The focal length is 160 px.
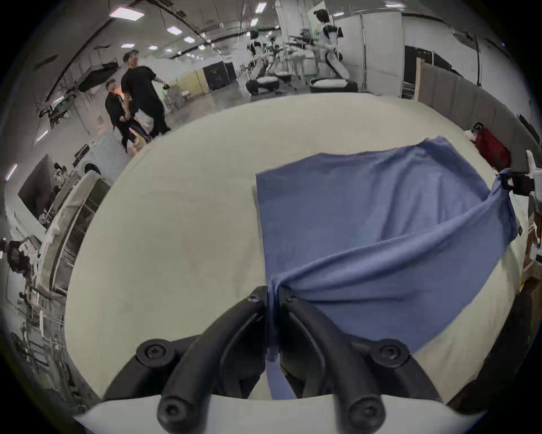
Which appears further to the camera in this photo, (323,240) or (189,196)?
(189,196)

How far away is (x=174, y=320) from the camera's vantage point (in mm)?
155

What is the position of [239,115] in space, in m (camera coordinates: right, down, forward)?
(-0.135, -0.433, 0.585)

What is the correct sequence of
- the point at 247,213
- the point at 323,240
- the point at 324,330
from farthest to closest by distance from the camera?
the point at 247,213 → the point at 323,240 → the point at 324,330

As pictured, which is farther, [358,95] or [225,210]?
[358,95]

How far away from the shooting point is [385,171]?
0.199m

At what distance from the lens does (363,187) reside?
189 millimetres

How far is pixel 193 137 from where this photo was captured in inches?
21.25

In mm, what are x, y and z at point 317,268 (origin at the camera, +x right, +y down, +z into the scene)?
(43, 47, 139)

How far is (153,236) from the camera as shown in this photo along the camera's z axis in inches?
9.91

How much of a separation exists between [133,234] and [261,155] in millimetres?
343

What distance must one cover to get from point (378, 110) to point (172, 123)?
461.4 cm

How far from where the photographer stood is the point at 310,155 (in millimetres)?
307

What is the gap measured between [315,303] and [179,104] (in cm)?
688.5

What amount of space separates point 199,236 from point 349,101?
79.2 cm

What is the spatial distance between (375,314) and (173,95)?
6853 mm

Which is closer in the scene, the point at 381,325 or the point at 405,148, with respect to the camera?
the point at 381,325

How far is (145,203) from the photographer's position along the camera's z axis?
328mm

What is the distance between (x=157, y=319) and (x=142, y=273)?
0.091 meters

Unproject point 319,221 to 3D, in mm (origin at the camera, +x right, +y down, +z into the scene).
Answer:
(54, 4, 173)

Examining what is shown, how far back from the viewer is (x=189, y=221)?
10.06 inches

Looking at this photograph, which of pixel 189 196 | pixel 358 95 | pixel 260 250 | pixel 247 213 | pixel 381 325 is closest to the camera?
pixel 381 325

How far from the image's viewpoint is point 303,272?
13.8 centimetres
